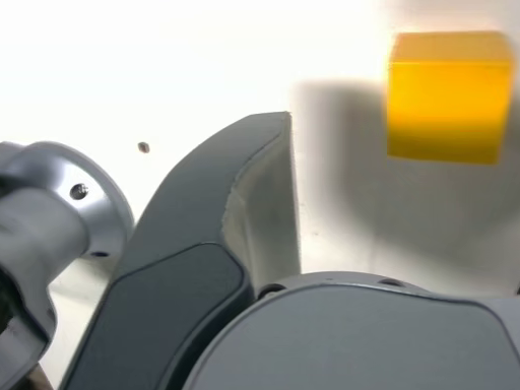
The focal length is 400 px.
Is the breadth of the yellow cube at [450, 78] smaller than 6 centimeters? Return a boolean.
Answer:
true
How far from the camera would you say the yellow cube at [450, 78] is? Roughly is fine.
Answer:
I'd say 13 centimeters.
